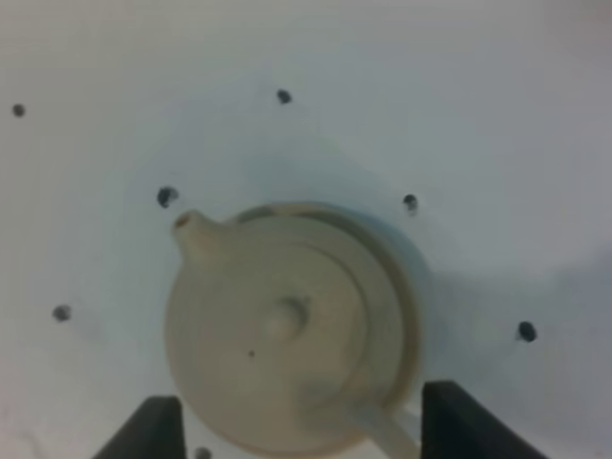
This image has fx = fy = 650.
1. how far is the brown teapot seen at (283,330) in front of gripper along the direction its pointing
3.3 inches
2. Would the tool's pointing direction hit within 2 inches of the brown teapot seen at (283,330)? Return a boolean.
true
